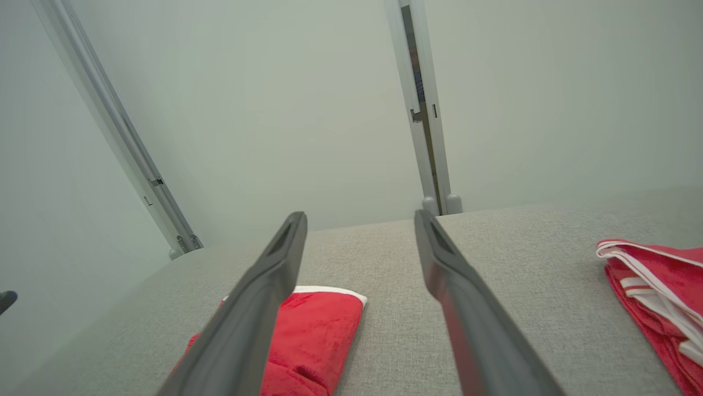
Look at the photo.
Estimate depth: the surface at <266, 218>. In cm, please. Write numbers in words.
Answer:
One hundred two centimetres
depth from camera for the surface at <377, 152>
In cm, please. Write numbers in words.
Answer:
Eighty centimetres
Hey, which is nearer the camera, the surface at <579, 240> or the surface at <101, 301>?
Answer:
The surface at <579, 240>
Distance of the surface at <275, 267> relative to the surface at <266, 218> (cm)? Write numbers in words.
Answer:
Ninety-eight centimetres
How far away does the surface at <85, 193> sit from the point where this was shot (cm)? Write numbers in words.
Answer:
Seventy-eight centimetres
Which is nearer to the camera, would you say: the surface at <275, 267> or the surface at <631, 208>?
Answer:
The surface at <275, 267>
